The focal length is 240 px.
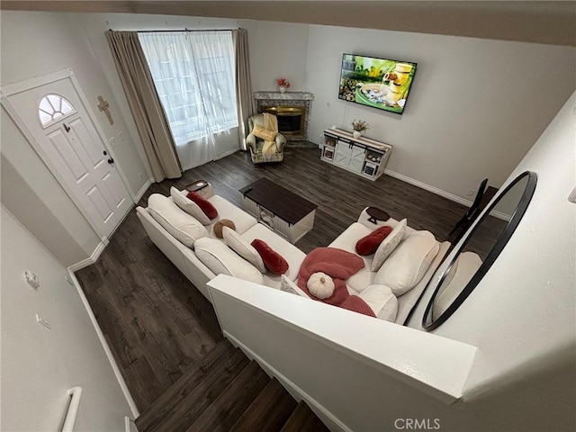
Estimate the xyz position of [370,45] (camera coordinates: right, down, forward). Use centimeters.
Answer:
(132, -273, 382)

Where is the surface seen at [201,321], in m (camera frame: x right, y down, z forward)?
(-0.88, 1.07, 2.41)

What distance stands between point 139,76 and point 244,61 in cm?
183

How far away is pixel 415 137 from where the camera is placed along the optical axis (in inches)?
156

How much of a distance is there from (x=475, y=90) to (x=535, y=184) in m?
3.01

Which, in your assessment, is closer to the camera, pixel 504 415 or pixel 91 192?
pixel 504 415

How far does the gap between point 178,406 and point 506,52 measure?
4875 millimetres

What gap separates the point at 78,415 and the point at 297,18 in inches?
72.9

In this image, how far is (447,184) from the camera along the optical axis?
155 inches

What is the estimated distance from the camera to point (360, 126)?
433 cm

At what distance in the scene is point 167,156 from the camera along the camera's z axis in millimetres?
4059

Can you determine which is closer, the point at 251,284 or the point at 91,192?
the point at 251,284

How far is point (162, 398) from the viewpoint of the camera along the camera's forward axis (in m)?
1.74

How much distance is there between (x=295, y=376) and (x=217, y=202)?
7.85 feet

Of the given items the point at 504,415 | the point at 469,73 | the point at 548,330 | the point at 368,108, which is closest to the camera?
the point at 548,330

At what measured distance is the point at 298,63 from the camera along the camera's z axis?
4.72 metres

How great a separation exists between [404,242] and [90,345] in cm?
274

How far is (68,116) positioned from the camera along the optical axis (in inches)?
104

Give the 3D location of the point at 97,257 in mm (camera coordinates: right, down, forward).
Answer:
(-2371, 521, 2977)

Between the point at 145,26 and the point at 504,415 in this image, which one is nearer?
the point at 504,415

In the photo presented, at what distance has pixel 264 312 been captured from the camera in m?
1.17

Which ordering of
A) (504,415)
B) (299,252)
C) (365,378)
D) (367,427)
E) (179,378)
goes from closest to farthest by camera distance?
(504,415) → (365,378) → (367,427) → (179,378) → (299,252)

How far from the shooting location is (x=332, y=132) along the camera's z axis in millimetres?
4645
